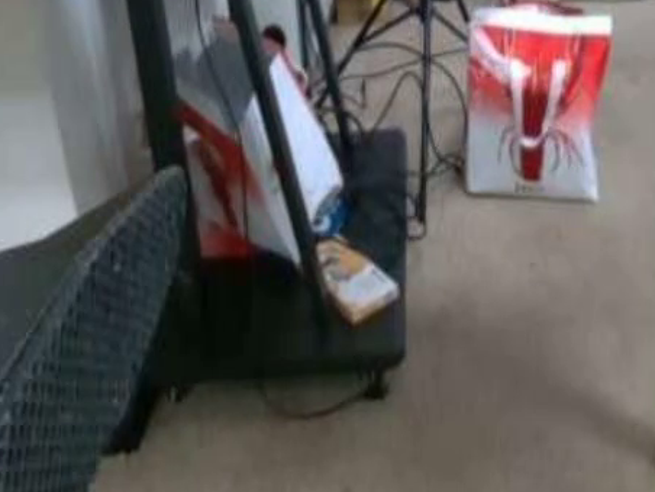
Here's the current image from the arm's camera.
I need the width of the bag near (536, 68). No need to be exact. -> The width of the bag near (536, 68) is 0.3 metres.
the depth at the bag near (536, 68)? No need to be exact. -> The distance between the lens and the bag near (536, 68) is 1.4 metres.
